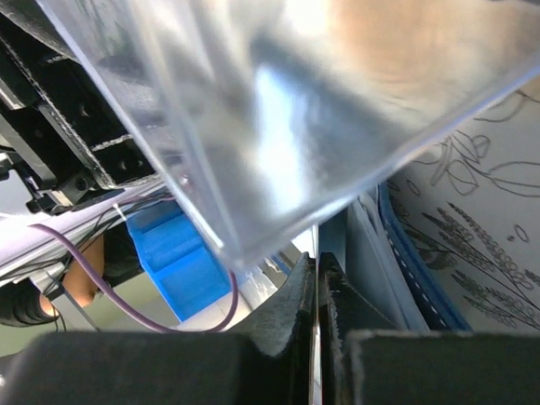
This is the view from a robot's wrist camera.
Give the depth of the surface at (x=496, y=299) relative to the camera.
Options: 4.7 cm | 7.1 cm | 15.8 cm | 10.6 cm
10.6 cm
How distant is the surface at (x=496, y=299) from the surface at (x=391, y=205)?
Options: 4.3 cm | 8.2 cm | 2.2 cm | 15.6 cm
4.3 cm
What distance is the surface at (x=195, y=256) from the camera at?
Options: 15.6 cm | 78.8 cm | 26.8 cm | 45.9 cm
78.8 cm
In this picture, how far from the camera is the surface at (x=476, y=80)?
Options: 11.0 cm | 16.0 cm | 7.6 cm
7.6 cm
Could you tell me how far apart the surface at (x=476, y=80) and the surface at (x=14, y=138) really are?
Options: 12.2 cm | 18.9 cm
18.9 cm
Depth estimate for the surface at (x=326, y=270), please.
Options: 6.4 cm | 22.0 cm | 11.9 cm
11.9 cm
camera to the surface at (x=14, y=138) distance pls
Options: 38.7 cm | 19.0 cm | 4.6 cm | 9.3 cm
19.0 cm
